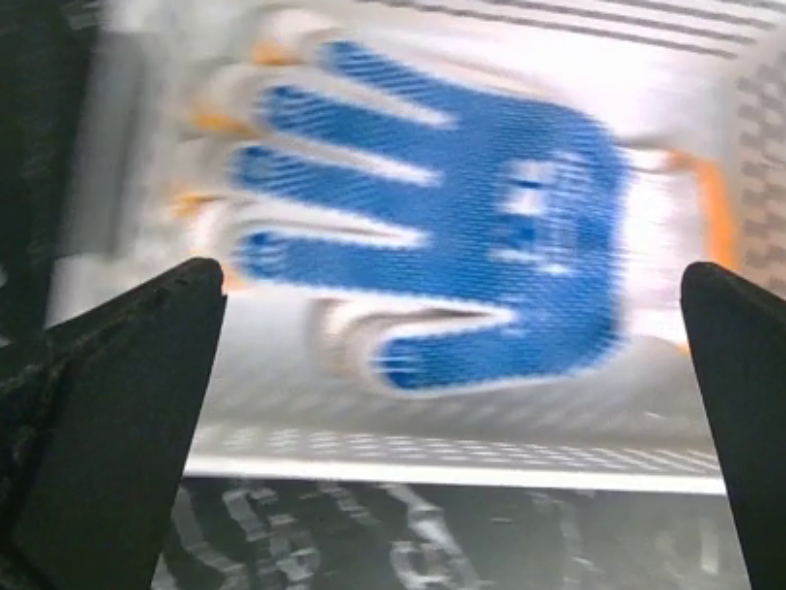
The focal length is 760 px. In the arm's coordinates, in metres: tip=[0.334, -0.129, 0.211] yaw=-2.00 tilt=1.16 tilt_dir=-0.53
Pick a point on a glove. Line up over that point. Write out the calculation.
Glove: pixel (476, 235)
Spot straight below the gripper: (361, 344)
Gap right in the picture ≈ 0.046 m
Gap up in the picture ≈ 0.046 m
Picture right, in the arm's axes = (cos(yaw), sin(yaw)) = (cos(-2.00), sin(-2.00)) = (-0.416, -0.909)
Picture up, in the arm's axes = (-sin(yaw), cos(yaw)) = (0.909, -0.416)
Move = gap right * picture right + gap up * picture up = 0.046 * (-0.416, -0.909) + 0.046 * (0.909, -0.416) = (0.023, -0.061) m
Target = tip + move = (0.334, -0.129) + (0.023, -0.061) = (0.357, -0.190) m
Length of the move = sqrt(0.023^2 + (-0.061)^2) = 0.065 m
Lined up already (within 0.02 m)? 0.065 >= 0.02, so no
